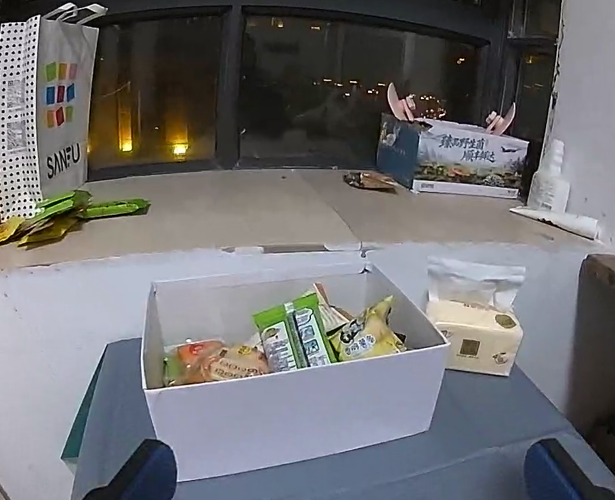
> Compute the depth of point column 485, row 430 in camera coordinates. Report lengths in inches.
16.5 inches
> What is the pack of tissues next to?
The pack of tissues is next to the open white box of snacks.
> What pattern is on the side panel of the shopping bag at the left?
The side panel has small black dots on a white background.
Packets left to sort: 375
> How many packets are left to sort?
There are 375 packets left to sort.
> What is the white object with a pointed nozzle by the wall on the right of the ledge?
a white bottle
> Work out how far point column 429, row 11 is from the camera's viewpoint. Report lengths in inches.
37.9 inches
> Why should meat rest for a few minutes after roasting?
Resting helps the meat keep more of its juices when it is cut.
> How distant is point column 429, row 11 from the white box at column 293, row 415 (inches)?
41.2 inches
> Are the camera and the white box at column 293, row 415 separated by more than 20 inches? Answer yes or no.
no
